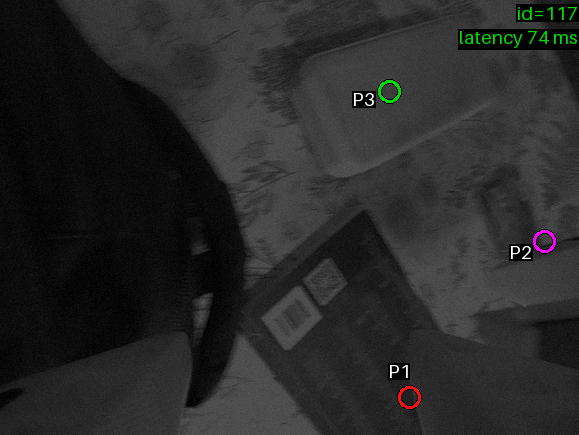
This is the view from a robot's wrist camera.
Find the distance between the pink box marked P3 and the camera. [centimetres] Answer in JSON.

{"answer_cm": 26.8}

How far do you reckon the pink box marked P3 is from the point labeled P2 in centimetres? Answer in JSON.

{"answer_cm": 27.5}

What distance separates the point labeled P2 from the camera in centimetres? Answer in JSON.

{"answer_cm": 39.4}

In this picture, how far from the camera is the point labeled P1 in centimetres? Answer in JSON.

{"answer_cm": 27.6}

